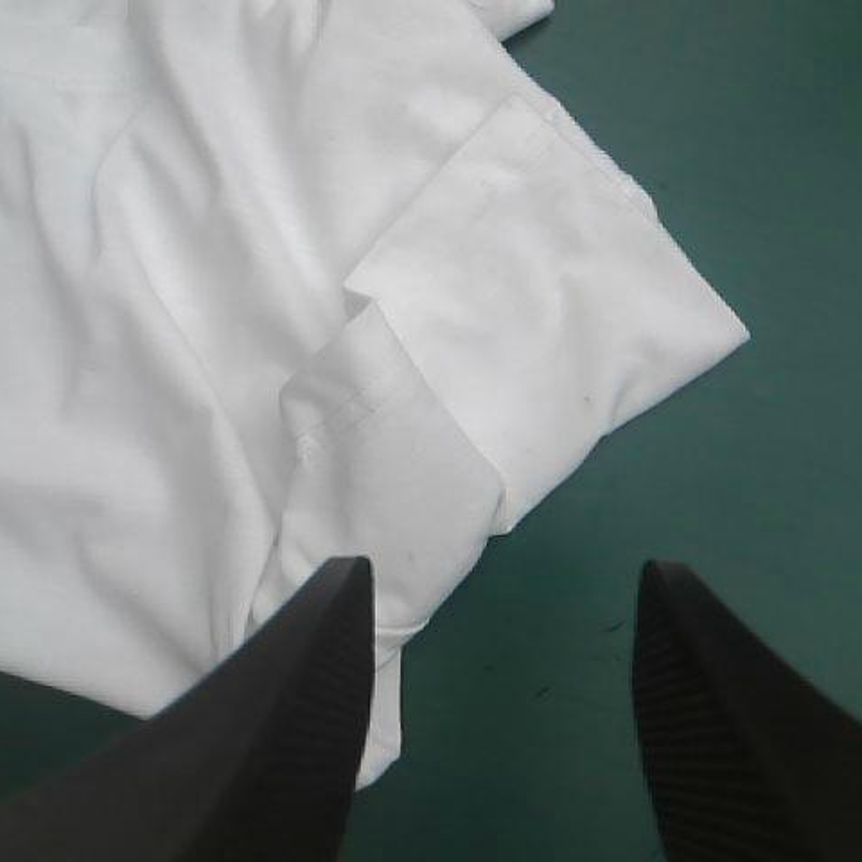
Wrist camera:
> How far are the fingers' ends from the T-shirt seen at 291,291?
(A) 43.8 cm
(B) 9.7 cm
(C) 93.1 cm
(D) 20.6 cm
D
